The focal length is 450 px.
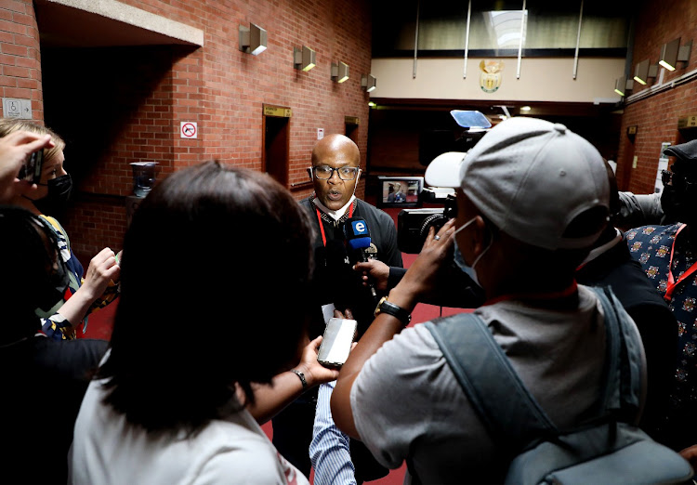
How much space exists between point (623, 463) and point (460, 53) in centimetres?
1133

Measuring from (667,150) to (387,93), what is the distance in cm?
1007

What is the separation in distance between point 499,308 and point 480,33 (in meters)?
11.4

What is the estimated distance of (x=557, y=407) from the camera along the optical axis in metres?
0.77

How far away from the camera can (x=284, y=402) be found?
4.03 ft

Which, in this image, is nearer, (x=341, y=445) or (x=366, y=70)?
(x=341, y=445)

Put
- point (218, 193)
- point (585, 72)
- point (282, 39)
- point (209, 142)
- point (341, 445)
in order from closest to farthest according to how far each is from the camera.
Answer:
1. point (218, 193)
2. point (341, 445)
3. point (209, 142)
4. point (282, 39)
5. point (585, 72)

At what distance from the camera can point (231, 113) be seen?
19.1 feet

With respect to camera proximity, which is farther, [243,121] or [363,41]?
[363,41]

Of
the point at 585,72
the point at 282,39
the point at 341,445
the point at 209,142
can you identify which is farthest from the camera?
the point at 585,72

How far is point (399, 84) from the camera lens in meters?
11.3

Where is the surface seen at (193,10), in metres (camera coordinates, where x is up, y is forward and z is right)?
(2.55, 4.97, -1.70)

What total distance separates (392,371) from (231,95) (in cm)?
565

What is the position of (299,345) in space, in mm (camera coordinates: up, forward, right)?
(-192, 845, -91)

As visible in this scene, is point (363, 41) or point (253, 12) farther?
point (363, 41)

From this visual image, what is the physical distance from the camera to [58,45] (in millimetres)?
5348

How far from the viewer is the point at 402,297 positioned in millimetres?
1049

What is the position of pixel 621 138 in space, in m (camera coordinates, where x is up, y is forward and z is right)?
(2.35, 10.27, 6.19)

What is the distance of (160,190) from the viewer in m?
0.72

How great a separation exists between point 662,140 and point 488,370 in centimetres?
816

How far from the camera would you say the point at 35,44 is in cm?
350

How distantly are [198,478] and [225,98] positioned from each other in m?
5.61

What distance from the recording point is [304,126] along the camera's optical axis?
8117 millimetres
